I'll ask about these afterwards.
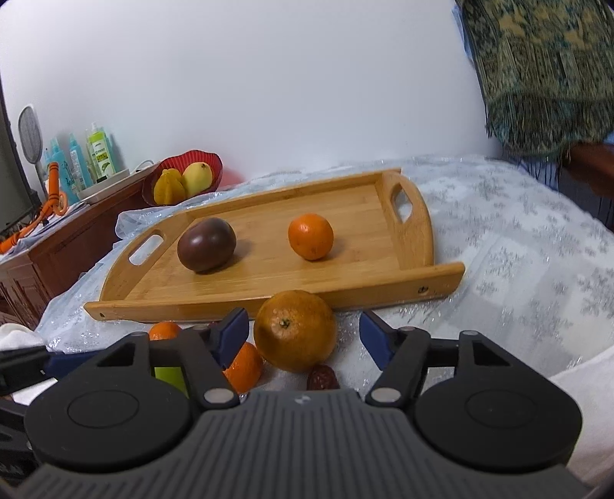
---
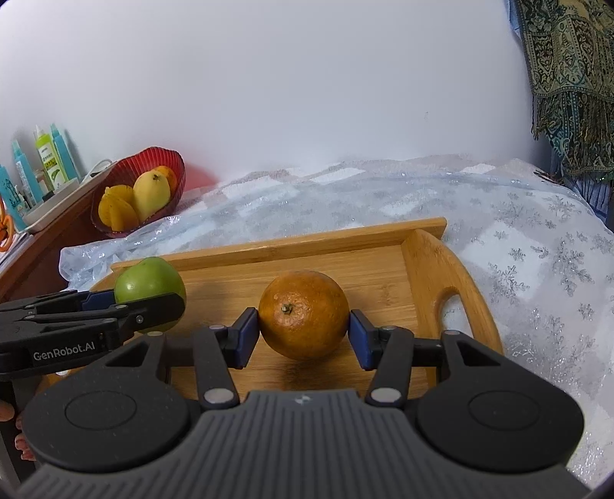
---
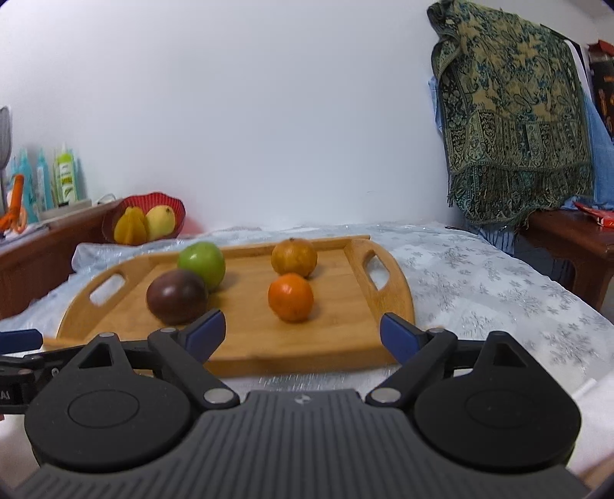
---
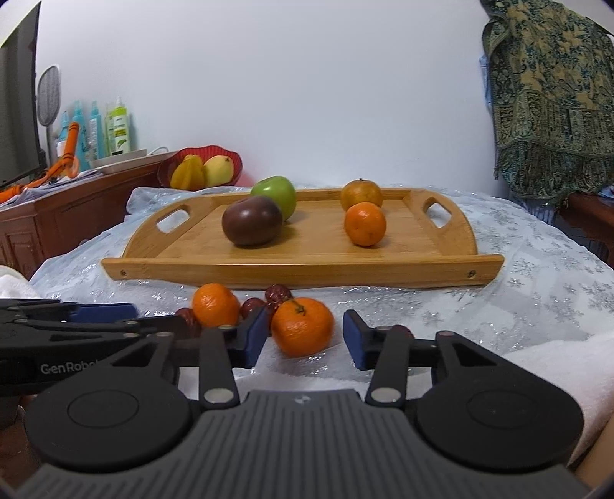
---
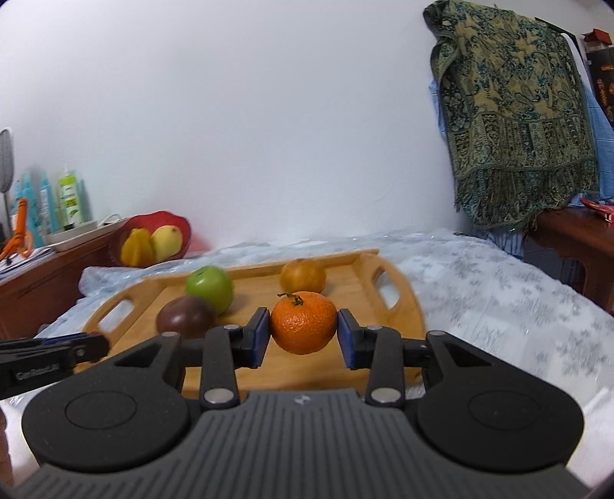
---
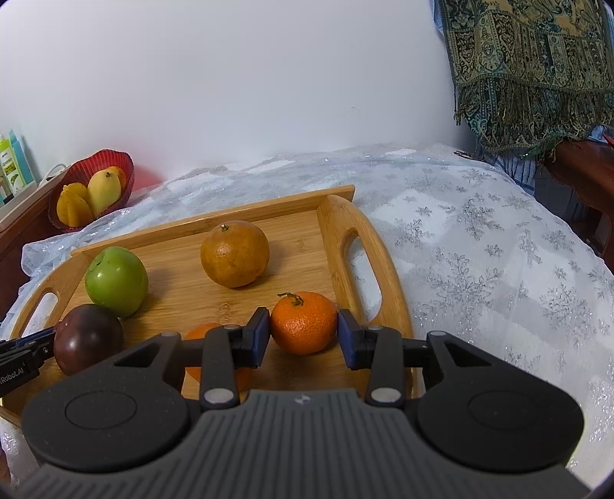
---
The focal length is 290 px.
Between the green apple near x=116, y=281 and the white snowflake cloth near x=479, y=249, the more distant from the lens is the white snowflake cloth.
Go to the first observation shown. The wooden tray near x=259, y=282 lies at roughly 260 millimetres from the camera.
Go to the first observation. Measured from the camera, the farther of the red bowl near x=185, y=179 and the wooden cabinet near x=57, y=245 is the red bowl.
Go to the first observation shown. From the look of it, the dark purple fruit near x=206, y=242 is 275 millimetres from the camera.
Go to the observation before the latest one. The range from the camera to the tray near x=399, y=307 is 254 millimetres.
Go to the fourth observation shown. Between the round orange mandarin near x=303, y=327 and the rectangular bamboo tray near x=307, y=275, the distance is 91 millimetres.
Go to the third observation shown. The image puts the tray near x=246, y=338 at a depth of 239 millimetres.
